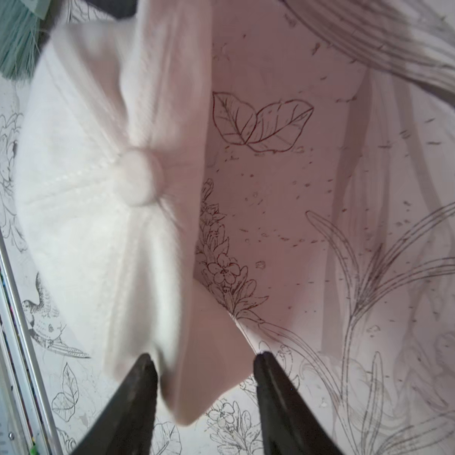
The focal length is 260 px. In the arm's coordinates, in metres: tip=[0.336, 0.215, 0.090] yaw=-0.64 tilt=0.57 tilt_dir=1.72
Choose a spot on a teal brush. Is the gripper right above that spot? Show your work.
Teal brush: at (0, 22)
Going straight down, the gripper lands at: (258, 296)
Error right in the image ≈ -0.241 m
Error up in the image ≈ 0.213 m
Image right, in the arm's axes = (cos(yaw), sin(yaw)) = (cos(-0.64), sin(-0.64)) = (0.802, -0.597)
Image up, in the arm's axes = (-sin(yaw), cos(yaw)) = (0.597, 0.802)
Move = error right × image right + error up × image up = -0.241 × (0.802, -0.597) + 0.213 × (0.597, 0.802) = (-0.066, 0.315) m
Goal = tip + move = (0.336, 0.215) + (-0.066, 0.315) = (0.270, 0.530) m
Distance to move = √((-0.066)² + 0.315²) = 0.322 m
Lined up (within 0.02 m)? 0.322 ≥ 0.02, so no
